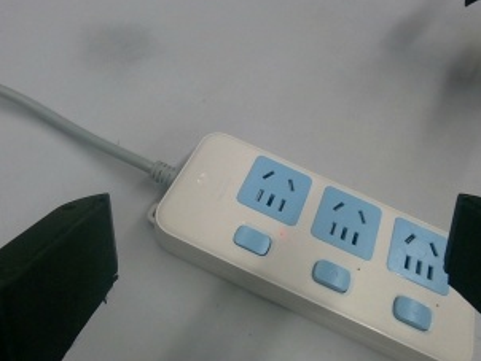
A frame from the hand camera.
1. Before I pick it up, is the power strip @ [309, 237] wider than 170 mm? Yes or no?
No.
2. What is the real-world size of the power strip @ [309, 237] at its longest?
About 163 mm.
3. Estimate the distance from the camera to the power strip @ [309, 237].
About 174 mm.
